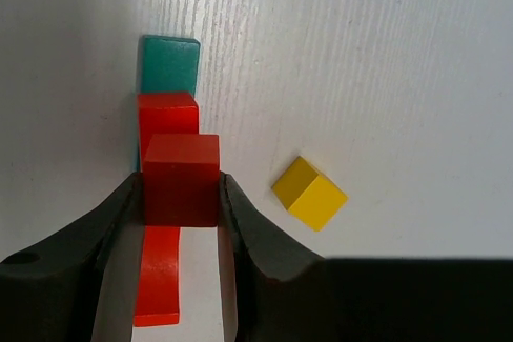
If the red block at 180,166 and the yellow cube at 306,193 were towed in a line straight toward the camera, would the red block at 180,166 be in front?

Yes.

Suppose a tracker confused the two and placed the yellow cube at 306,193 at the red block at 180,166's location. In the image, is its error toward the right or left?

Left.

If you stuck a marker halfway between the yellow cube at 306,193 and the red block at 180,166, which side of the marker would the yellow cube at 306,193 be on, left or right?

Right.

